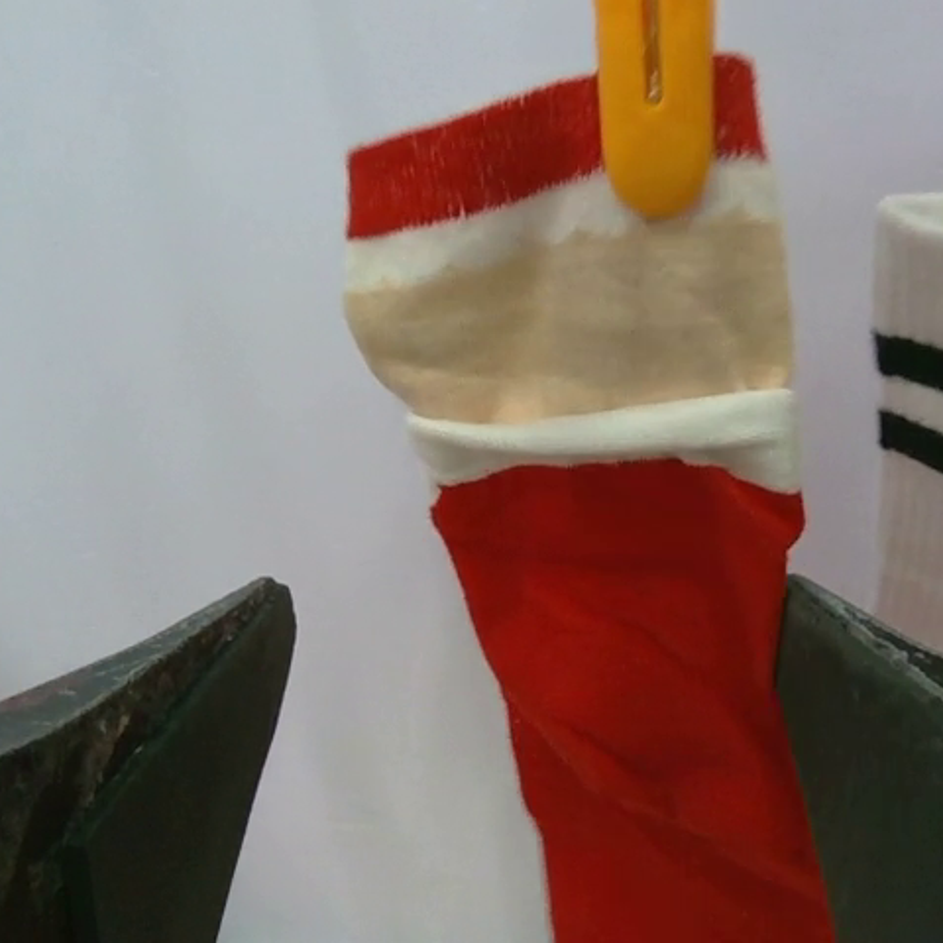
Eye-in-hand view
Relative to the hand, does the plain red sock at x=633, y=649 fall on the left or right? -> Right.
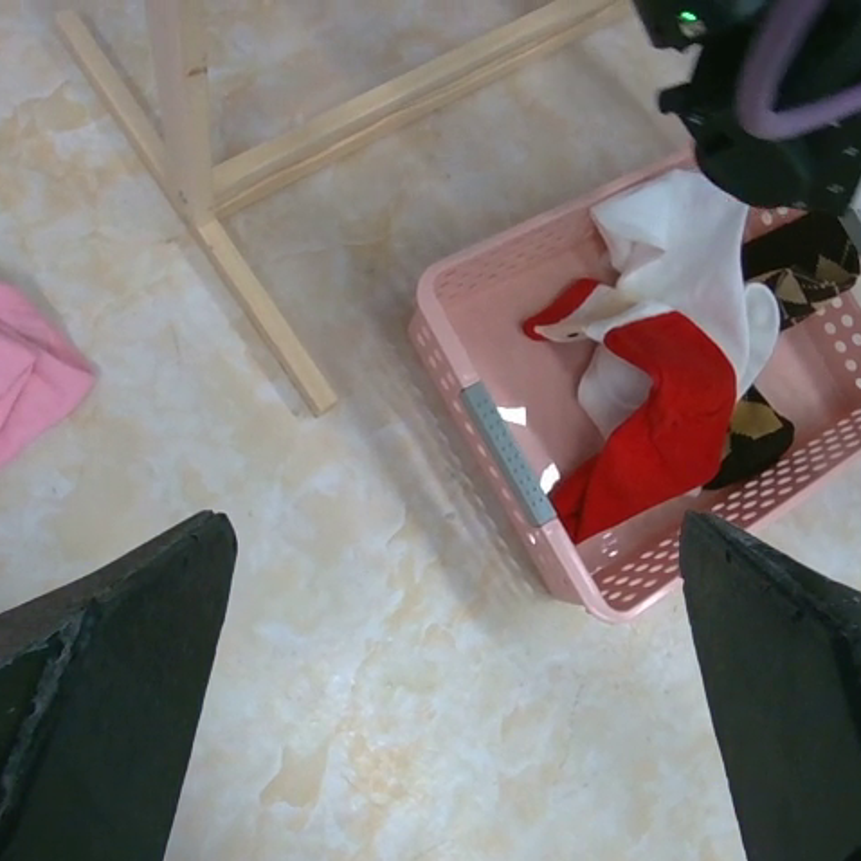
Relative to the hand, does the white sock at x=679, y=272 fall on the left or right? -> Right.
